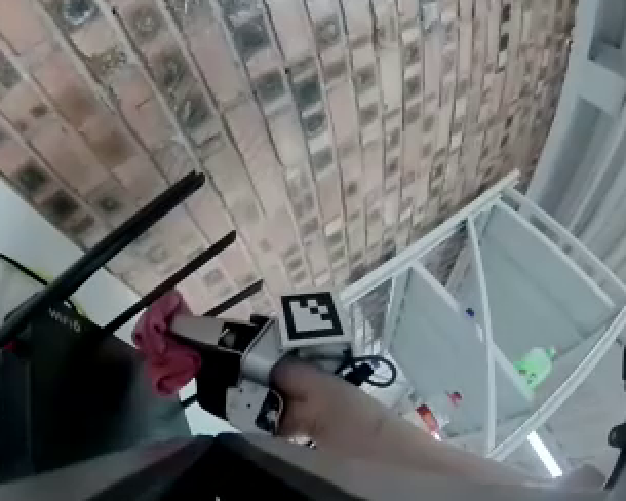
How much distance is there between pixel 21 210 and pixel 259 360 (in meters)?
0.377

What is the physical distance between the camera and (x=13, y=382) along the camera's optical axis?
14.3 cm

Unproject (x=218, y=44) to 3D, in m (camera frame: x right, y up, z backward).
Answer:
(-0.112, 0.288, -0.375)

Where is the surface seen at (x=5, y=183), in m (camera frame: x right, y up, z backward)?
(-0.404, 0.104, -0.282)

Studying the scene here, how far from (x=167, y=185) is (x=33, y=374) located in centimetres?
36.7

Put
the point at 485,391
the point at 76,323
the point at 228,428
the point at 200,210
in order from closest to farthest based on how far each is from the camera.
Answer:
the point at 76,323 → the point at 200,210 → the point at 228,428 → the point at 485,391

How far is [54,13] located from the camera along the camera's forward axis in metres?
0.225

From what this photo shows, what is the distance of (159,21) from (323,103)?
0.309 meters

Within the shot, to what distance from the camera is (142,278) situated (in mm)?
542

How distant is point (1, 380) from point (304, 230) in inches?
25.65

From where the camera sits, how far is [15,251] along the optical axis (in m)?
0.247

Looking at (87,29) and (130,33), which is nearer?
(87,29)

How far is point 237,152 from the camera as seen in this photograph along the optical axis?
0.502m

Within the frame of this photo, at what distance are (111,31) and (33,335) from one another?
35.8 cm

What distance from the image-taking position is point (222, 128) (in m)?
0.459

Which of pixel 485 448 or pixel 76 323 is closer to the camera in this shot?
pixel 76 323

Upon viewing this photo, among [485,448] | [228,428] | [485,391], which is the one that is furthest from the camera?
[485,391]

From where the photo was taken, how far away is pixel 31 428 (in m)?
0.124

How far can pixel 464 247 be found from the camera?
1.496 meters

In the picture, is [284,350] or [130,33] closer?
[284,350]

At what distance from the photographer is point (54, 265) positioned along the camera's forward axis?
31.4cm

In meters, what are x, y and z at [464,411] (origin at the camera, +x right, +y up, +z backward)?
(0.653, -0.633, -1.197)

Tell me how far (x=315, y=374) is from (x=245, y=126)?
0.391 m
